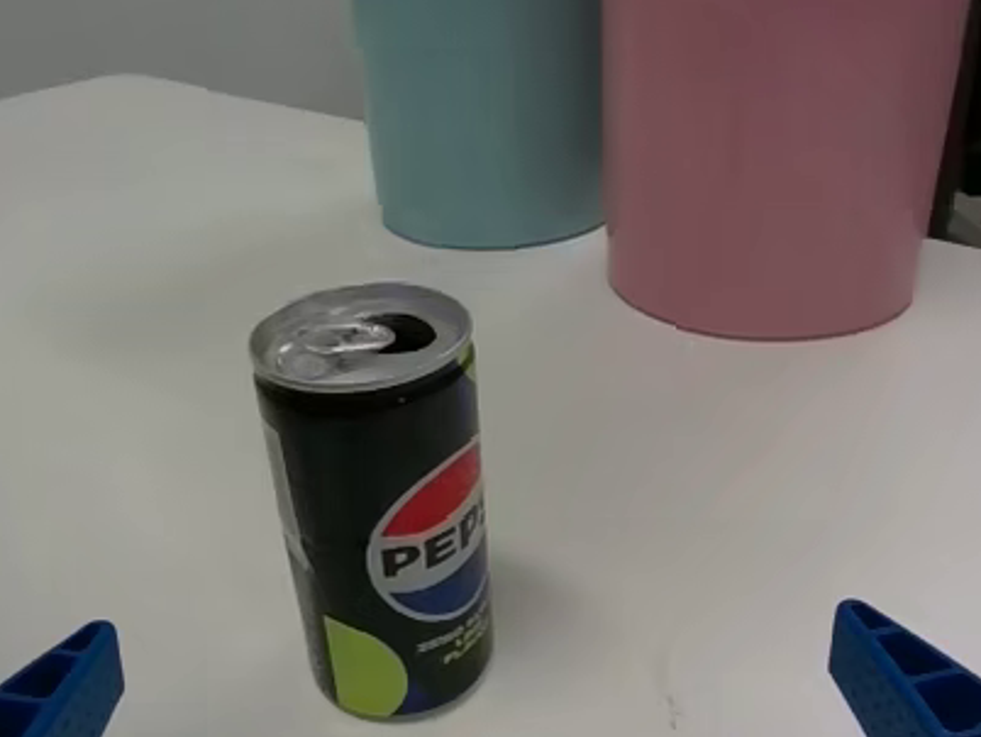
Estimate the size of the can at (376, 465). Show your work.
Actual span: about 11.2 cm
Opposite edges: (354, 286), (407, 715)
Span in the image = sqrt((407 - 354)^2 + (715 - 286)^2) = 432 px
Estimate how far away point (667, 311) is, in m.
0.444
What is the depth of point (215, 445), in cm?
37.9
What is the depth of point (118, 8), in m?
1.524
